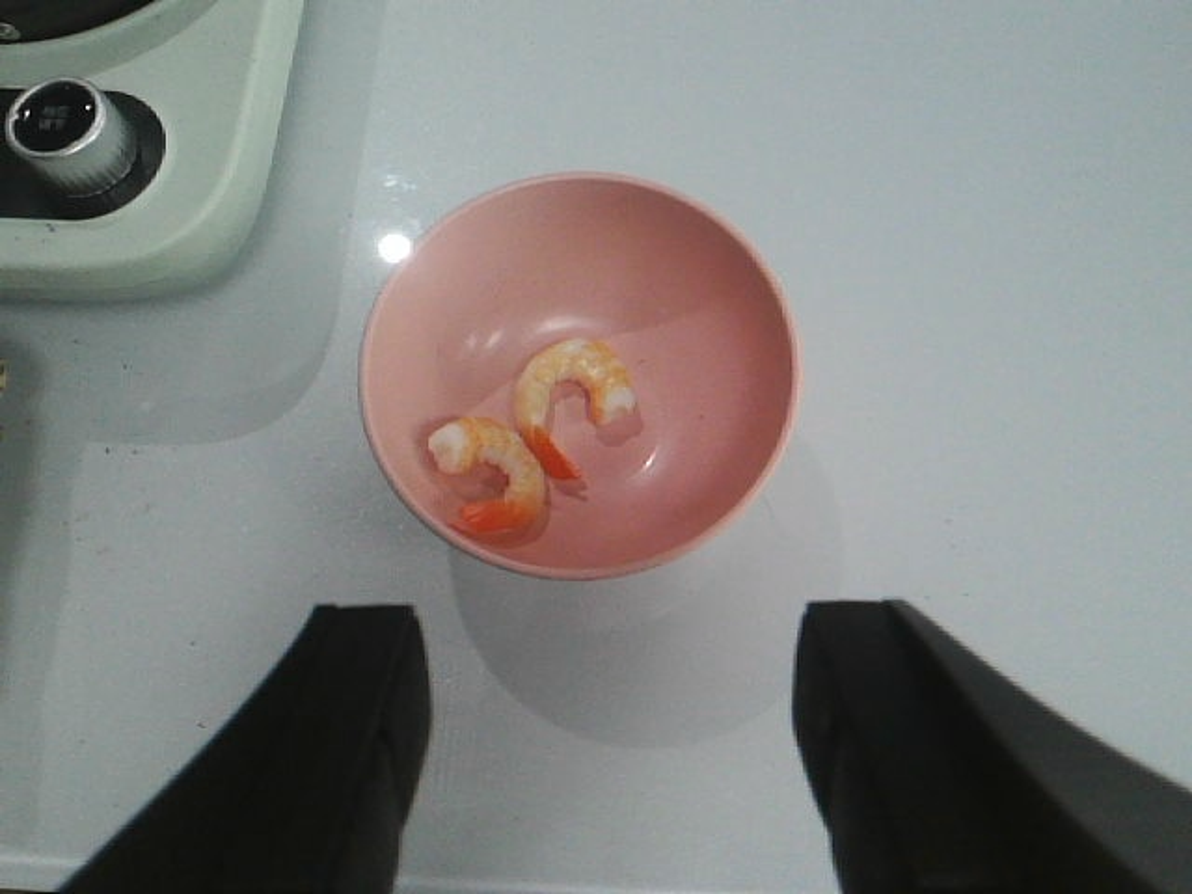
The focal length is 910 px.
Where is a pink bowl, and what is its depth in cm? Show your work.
Location: (602, 256)
Endpoints: (429, 526), (728, 227)
Size in pixels = sqrt((728 - 429)**2 + (526 - 227)**2) = 423 px
True size ~ 13.6 cm
Depth = focal length * true size / size in pixels = 910 * 13.6 / 423 = 29.3 cm
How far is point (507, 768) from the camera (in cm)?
30.1
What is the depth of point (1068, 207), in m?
0.369
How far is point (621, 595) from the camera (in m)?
0.320
